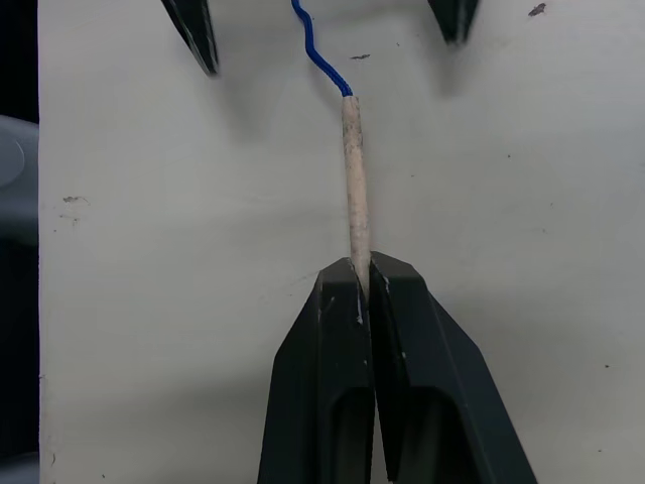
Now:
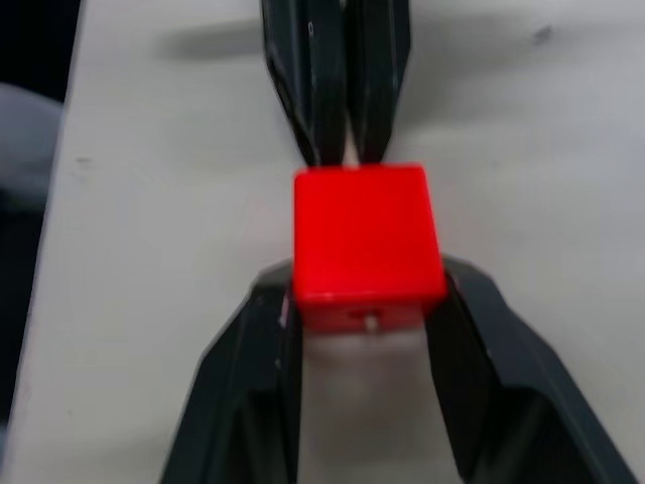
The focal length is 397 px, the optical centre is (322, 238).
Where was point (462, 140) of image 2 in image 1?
[479, 134]
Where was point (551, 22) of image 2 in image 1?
out of view
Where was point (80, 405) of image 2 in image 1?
[124, 457]
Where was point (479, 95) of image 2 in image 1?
[489, 82]
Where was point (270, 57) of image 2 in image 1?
moved
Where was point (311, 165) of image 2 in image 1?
moved
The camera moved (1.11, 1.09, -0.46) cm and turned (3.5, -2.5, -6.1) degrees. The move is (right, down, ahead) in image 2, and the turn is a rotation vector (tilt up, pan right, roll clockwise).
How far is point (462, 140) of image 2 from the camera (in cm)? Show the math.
Match in image 1: (479, 134)
Lens distortion: small
Without the rotation = (479, 134) rotated by (-3.5, 2.5, 6.1) degrees = (506, 176)
Shift in x = 506 − 462 = 44 px
Pixels from centre = 506 − 322 = 184 px
Depth = (focal length × move right − pixels from centre × move ahead) ÷ shift = (397 × 1.11 − 184 × (-0.46)) ÷ 44 = (440.67 − (-84.64)) ÷ 44 = 525.31 ÷ 44 = 11.9 cm
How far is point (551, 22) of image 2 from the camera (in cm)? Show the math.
Match in image 1: out of view, so can't triangulate
Depth by eye ≈ 13.7 cm
